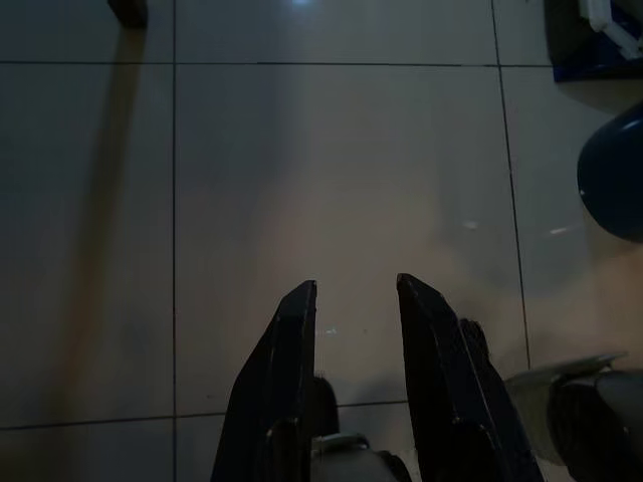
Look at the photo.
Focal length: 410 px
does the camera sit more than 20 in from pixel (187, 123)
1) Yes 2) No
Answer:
1
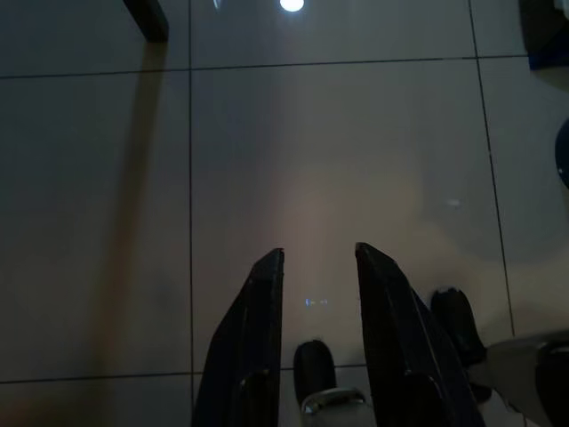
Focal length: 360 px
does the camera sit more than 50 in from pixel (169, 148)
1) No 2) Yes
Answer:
1
